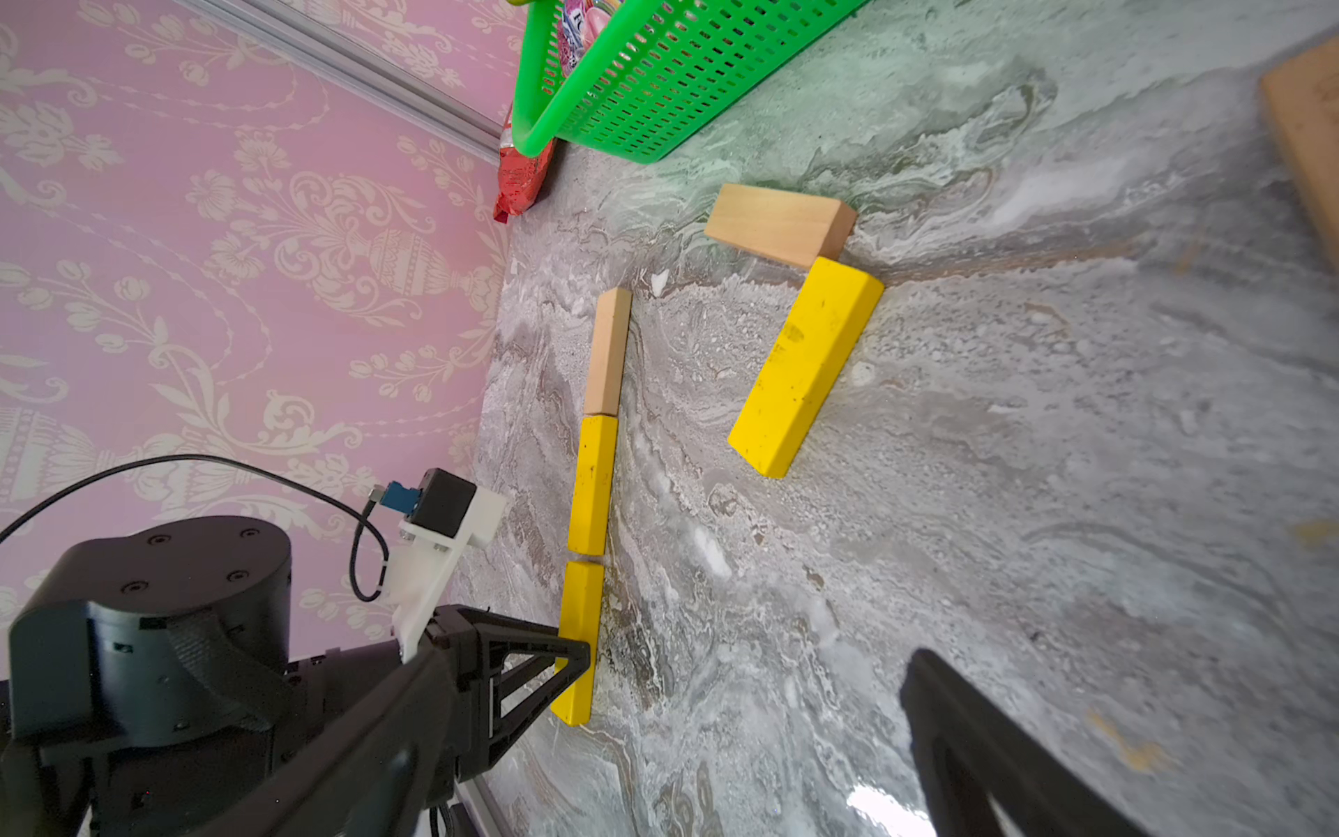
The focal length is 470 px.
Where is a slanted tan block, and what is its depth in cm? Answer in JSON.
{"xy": [780, 226], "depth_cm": 22.9}
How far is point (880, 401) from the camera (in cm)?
18.9
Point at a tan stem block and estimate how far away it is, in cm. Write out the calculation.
Pixel: (607, 354)
Endpoints: (600, 414), (616, 288)
Size in pixels = √((616 - 600)² + (414 - 288)²) = 127 px
Actual size ≈ 8.9 cm
Distance from the camera = focal length × actual size / size in pixels = 470 × 8.9 / 127 = 32.9 cm
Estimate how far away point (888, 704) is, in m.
0.166
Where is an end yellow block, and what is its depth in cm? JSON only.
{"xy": [582, 603], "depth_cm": 31.5}
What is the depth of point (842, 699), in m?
0.179
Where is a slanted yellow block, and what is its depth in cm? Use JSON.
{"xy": [804, 365], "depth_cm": 20.3}
